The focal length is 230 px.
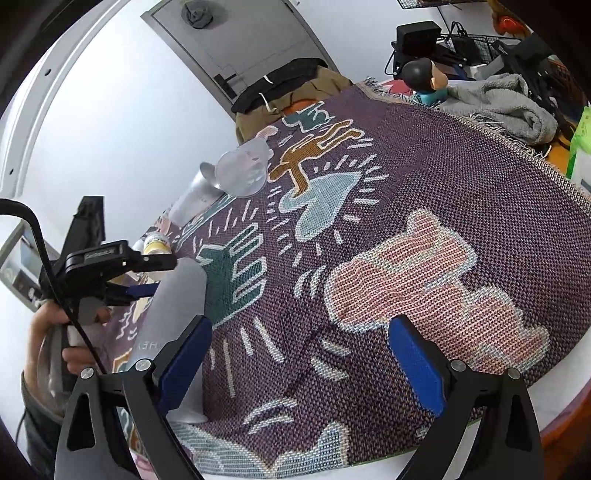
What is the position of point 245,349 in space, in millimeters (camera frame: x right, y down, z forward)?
(-47, 86, 187)

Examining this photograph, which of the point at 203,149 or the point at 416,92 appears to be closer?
the point at 416,92

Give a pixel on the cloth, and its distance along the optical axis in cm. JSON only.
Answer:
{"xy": [406, 206], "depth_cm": 17.1}

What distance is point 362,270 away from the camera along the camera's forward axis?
162mm

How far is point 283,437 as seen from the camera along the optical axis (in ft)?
0.393

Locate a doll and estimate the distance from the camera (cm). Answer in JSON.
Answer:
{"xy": [425, 78], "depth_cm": 20.7}

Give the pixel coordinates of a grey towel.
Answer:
[506,103]

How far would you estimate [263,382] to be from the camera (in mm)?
156

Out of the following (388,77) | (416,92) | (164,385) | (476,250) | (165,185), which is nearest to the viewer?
(164,385)

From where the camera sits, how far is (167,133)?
1366mm

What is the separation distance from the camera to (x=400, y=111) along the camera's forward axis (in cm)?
27.8

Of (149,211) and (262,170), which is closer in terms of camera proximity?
(262,170)

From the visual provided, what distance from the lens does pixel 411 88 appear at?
244 millimetres

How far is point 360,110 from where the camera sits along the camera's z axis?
365mm

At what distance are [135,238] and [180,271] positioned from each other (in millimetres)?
2239

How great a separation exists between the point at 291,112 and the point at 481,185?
100.4 cm

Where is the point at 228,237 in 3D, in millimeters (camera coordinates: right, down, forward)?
(-104, -25, 325)

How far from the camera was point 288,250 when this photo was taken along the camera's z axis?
23.2cm

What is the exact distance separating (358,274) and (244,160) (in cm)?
26.0

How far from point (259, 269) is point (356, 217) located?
0.374 feet
